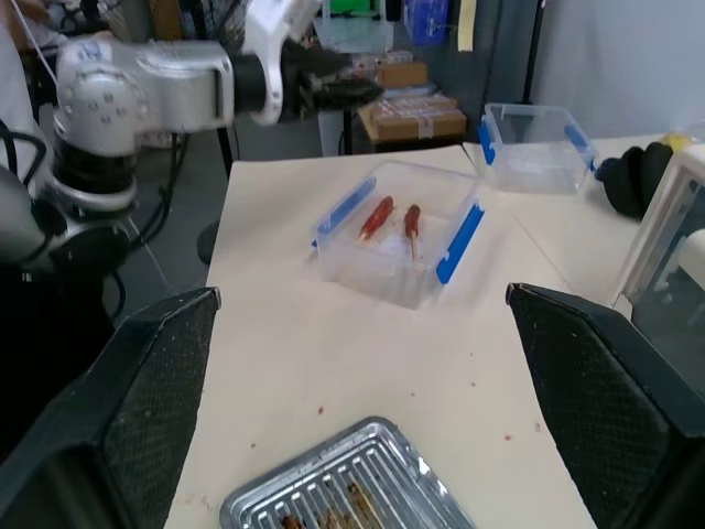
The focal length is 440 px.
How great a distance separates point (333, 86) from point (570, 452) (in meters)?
0.37

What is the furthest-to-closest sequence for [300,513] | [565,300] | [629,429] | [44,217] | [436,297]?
[436,297] > [44,217] > [300,513] > [565,300] > [629,429]

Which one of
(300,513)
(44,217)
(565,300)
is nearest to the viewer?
(565,300)

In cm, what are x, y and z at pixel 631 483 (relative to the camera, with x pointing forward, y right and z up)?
(6.2, 4.1, -3.2)

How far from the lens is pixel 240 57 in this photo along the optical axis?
35.8cm

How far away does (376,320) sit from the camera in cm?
43.5

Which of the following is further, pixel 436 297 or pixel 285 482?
pixel 436 297

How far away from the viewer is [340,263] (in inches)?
18.06

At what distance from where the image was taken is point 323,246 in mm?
459

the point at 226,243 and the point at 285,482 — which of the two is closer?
the point at 285,482

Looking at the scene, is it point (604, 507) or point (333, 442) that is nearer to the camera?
point (604, 507)

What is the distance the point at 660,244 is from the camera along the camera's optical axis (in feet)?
1.09

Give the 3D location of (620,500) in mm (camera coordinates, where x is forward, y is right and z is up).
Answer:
(64, 41, -36)

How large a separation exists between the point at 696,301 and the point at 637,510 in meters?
0.33

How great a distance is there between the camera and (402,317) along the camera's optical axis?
1.431ft

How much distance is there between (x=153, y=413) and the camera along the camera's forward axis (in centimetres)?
6.6

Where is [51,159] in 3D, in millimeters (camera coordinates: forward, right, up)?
(341, -233, 81)

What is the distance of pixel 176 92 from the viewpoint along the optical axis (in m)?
0.33

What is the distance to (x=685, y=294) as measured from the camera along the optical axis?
1.051 feet

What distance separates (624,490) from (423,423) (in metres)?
0.29

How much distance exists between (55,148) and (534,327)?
370 millimetres

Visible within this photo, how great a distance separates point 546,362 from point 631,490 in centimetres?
2.7

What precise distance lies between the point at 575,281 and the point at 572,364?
45.0 cm
